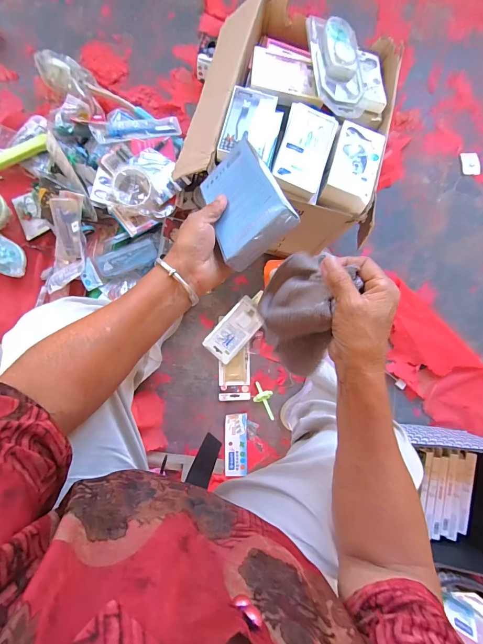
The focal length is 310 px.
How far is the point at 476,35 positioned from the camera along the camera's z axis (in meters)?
0.899

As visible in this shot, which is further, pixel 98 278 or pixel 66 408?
pixel 98 278

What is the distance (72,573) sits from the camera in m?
0.165

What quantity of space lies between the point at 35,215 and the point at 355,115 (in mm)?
725

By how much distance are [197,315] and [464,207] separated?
797 millimetres

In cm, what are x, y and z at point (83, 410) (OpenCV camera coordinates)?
(-14.2, 8.0, 28.2)

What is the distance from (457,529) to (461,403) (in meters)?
0.301

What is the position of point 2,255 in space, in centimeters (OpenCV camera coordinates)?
(-53.6, -15.0, 70.4)

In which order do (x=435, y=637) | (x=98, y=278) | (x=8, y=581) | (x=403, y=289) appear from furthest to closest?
(x=403, y=289)
(x=98, y=278)
(x=435, y=637)
(x=8, y=581)

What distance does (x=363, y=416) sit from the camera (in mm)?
286

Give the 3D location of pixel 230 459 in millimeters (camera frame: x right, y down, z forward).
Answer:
(-26, 338, 767)

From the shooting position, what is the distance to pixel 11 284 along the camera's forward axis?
76.0 cm

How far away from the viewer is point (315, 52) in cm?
54.4

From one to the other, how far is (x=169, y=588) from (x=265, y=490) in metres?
0.251

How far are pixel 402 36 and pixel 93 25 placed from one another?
2.746 feet

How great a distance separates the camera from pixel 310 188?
20.74 inches

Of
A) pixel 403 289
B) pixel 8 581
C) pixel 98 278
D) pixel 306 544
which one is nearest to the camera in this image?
pixel 8 581

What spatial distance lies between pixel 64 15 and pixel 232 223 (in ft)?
3.061

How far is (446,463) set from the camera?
74.6 centimetres

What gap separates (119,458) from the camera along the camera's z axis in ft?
1.179

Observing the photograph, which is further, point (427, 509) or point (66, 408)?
point (427, 509)

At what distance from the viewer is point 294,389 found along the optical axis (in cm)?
79.3

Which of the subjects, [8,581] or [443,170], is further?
[443,170]
